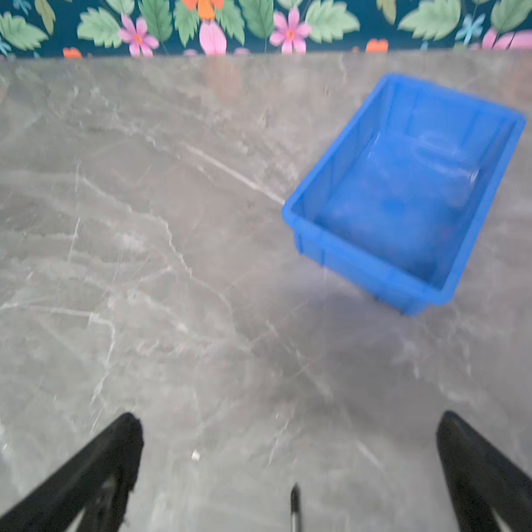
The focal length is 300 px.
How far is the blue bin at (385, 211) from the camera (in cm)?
27.7
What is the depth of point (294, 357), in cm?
23.9
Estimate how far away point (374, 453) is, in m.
0.205
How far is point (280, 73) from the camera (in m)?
0.419
